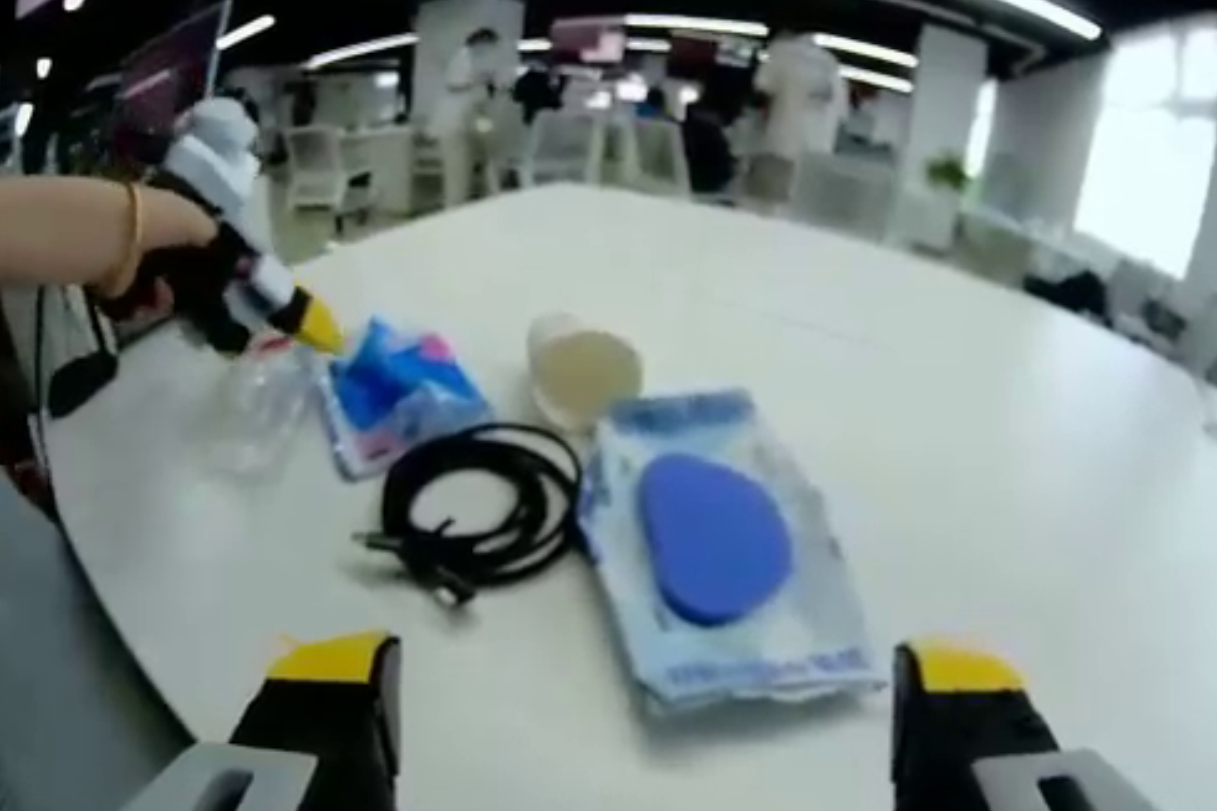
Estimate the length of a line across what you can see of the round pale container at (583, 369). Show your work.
Physical span ~ 6.5 cm
Opposite edges: (531, 396), (617, 336)
Span in the image = sqrt((617 - 531)**2 + (396 - 336)**2) = 105 px
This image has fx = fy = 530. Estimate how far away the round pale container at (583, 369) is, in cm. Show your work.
Distance from the camera = focal length * physical span / span in the image = 530 * 6.5 / 105 = 32.8 cm
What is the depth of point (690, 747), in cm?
17.4
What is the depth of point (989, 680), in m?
0.076
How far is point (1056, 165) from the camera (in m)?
3.180
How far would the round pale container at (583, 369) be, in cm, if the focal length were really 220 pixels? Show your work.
Distance from the camera = focal length * physical span / span in the image = 220 * 6.5 / 105 = 13.6 cm
